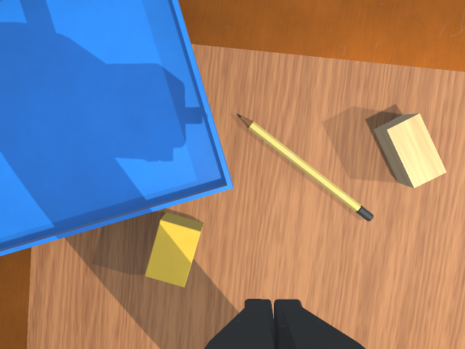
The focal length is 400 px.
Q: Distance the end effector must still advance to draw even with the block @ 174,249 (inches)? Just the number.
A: 6.9
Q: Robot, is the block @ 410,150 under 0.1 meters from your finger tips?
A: no
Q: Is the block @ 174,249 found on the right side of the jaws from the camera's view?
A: no
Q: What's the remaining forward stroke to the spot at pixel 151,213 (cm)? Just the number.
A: 20.6
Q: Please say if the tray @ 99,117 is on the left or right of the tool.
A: left
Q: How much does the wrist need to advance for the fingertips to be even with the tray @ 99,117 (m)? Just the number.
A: 0.203
